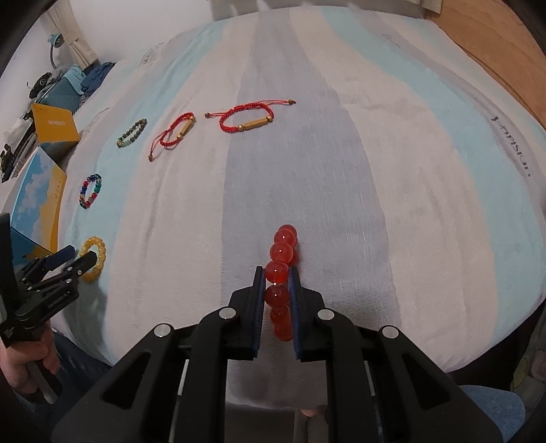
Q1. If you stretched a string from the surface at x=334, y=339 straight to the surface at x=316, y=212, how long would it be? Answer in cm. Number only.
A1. 12.9

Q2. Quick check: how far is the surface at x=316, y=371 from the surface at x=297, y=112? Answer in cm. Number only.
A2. 27.6

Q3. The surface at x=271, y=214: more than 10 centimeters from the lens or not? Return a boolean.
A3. true

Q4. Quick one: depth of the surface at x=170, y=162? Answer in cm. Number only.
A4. 22.7

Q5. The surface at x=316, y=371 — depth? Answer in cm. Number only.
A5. 12.6

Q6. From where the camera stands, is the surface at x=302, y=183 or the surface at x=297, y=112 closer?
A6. surface at x=302, y=183

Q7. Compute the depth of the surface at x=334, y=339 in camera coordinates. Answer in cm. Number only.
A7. 6.1

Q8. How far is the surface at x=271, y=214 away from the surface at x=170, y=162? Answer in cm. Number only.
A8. 15.0

